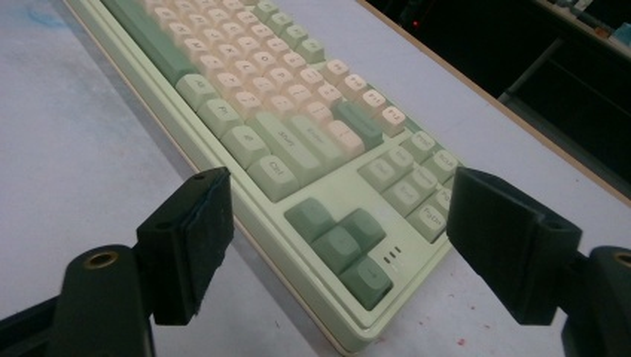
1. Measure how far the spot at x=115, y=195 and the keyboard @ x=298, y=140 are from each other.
approximately 9.4 cm
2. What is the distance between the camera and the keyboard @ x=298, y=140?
approximately 18.0 cm
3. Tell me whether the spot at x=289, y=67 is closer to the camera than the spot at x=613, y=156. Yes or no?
yes
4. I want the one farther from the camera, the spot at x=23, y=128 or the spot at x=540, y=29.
the spot at x=540, y=29
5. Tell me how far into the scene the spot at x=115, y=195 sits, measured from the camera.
approximately 15.2 cm
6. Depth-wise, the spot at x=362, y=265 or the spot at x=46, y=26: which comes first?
the spot at x=362, y=265
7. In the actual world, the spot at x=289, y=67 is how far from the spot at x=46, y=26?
approximately 16.0 cm
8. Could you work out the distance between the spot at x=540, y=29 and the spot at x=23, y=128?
approximately 172.3 cm
